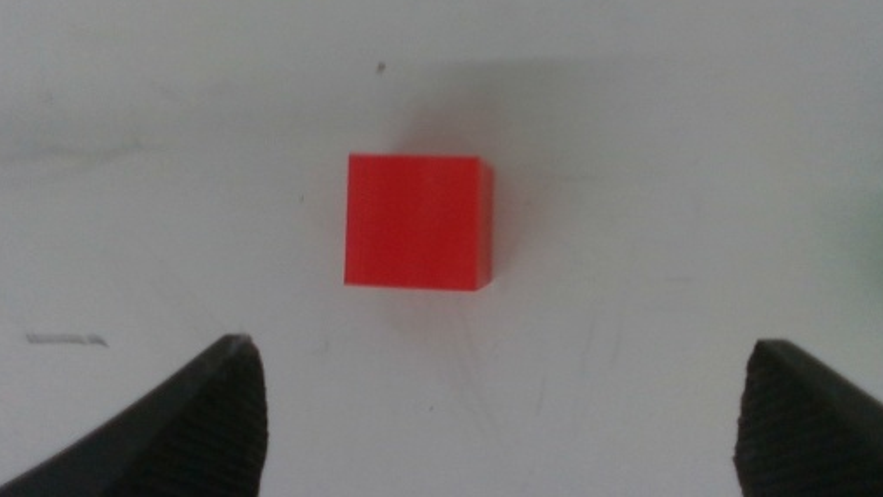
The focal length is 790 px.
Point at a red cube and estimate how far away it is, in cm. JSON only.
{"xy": [417, 194], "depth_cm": 28.1}
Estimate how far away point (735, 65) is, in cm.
32.1
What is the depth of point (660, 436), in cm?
31.5
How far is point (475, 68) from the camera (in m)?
0.34
